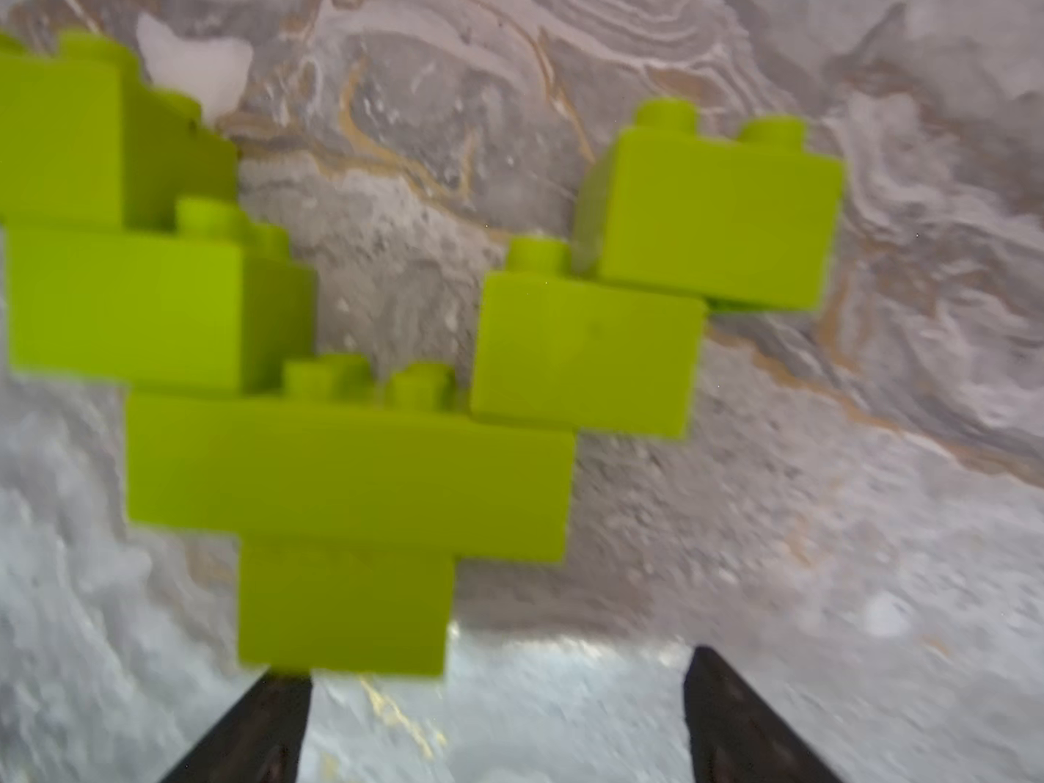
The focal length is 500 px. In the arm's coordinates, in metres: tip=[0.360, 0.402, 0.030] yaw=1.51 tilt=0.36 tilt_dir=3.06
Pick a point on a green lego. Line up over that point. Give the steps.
Green lego: at (585, 351)
Going straight down, the gripper lands at: (492, 632)
Offset right in the picture ≈ 0.013 m
Offset up in the picture ≈ 0.059 m
Picture right, in the arm's axes = (cos(yaw), sin(yaw)) = (cos(1.51), sin(1.51)) = (0.061, 0.998)
Picture up, in the arm's axes = (-sin(yaw), cos(yaw)) = (-0.998, 0.061)
Move = offset right * picture right + offset up * picture up = 0.013 * (0.061, 0.998) + 0.059 * (-0.998, 0.061) = (-0.058, 0.017) m
New position = tip + move = (0.360, 0.402) + (-0.058, 0.017) = (0.302, 0.419) m
Distance to move = sqrt((-0.058)^2 + 0.017^2) = 0.060 m
Lined up to begin with (within 0.02 m)? 0.060 >= 0.02, so no
